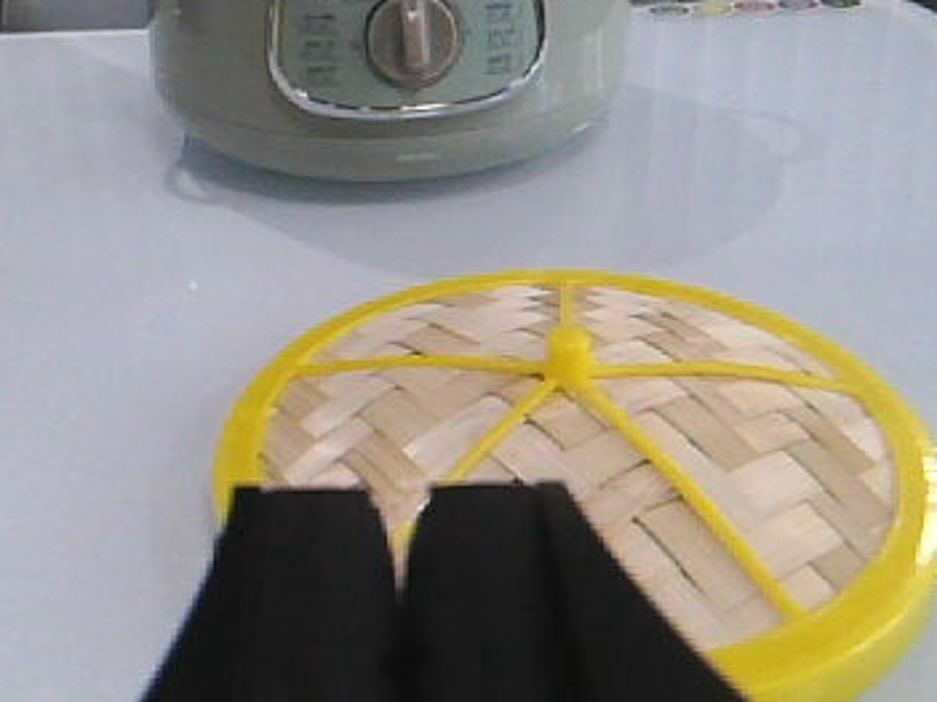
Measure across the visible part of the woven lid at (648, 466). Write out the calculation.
Real size ≈ 21.4 cm
Edge pixels: (309, 335), (936, 578)
Apparent size = √((936 - 309)² + (578 - 335)²) = 672 px
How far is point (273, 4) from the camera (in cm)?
56.4
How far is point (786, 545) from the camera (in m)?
0.35
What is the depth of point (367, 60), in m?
0.56
